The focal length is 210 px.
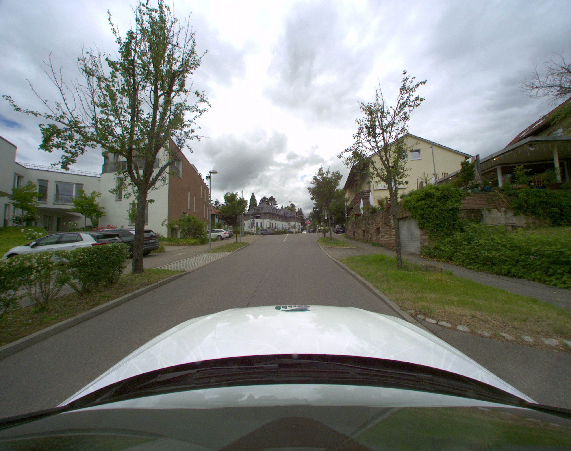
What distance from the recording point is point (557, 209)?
30.9ft

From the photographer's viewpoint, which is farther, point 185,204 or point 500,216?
point 185,204

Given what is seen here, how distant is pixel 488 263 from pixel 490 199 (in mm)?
4834

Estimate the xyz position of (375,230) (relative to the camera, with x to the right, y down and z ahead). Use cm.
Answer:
(650, 43, 1614)

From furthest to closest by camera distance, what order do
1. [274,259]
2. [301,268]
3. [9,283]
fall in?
[274,259], [301,268], [9,283]

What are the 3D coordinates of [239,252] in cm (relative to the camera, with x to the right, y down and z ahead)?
(-317, 179, 1357)

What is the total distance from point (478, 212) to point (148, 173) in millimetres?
13384

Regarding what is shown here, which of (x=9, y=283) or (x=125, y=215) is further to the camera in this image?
(x=125, y=215)

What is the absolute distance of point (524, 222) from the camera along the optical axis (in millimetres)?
9641

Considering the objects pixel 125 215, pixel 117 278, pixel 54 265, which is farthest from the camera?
pixel 125 215

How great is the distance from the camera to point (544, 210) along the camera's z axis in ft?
31.5

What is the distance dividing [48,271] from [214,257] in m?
7.86

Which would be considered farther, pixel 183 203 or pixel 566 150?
pixel 183 203

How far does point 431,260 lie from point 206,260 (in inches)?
393

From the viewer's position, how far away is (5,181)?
16.8 m

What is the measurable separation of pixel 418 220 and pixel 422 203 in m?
0.94

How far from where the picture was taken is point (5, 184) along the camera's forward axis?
55.1 ft

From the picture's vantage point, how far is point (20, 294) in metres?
3.72

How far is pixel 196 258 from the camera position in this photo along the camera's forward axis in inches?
458

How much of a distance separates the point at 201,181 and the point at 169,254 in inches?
1095

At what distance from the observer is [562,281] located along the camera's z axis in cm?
471

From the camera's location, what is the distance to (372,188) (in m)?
23.9

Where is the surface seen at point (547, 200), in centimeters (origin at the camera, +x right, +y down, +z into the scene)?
(1145, -104, 948)
